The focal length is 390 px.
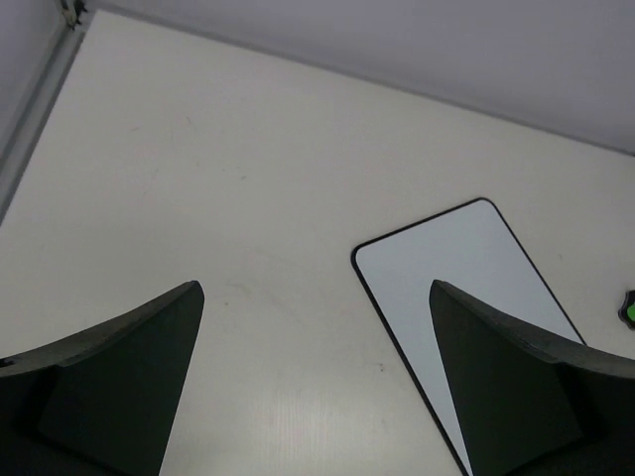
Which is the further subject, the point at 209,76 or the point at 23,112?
the point at 209,76

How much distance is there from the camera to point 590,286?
2.084 feet

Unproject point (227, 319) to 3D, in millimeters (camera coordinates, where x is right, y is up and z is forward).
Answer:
(-106, -85, 459)

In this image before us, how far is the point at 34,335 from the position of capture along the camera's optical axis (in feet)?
1.32

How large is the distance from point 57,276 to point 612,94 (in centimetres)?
94.5

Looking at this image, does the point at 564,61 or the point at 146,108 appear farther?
the point at 564,61

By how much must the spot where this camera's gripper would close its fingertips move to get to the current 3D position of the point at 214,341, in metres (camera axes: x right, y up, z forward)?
(-0.116, -0.091, 0.296)

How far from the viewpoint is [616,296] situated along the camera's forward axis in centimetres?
64.2

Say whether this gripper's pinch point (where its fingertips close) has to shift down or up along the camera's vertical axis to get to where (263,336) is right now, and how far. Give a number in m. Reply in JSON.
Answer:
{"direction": "down", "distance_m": 0.089}

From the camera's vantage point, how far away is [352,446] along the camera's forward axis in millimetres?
440

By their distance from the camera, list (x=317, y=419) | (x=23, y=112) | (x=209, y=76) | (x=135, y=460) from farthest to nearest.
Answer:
(x=209, y=76), (x=23, y=112), (x=317, y=419), (x=135, y=460)

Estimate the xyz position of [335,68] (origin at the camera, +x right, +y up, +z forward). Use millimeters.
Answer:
(34, 320, 680)

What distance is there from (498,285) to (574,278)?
164 millimetres

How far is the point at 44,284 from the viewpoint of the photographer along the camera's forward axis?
1.387 ft

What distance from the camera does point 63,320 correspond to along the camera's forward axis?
0.41 metres

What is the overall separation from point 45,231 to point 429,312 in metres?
0.49

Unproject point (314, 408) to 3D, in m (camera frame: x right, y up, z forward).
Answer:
(-0.003, -0.185, 0.445)

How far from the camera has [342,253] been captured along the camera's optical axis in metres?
0.54

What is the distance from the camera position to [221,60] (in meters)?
0.62

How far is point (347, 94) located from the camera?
25.99 inches

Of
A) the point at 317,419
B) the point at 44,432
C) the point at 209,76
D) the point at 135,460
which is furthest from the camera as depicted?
the point at 209,76

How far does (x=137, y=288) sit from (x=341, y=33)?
511 mm

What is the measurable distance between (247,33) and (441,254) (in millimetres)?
486

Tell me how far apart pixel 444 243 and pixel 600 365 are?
53.4 centimetres

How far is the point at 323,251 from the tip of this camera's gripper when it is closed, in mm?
380

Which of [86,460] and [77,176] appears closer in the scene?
[86,460]

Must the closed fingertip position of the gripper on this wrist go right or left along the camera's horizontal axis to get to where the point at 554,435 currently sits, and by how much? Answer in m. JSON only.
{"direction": "right", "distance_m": 0.045}
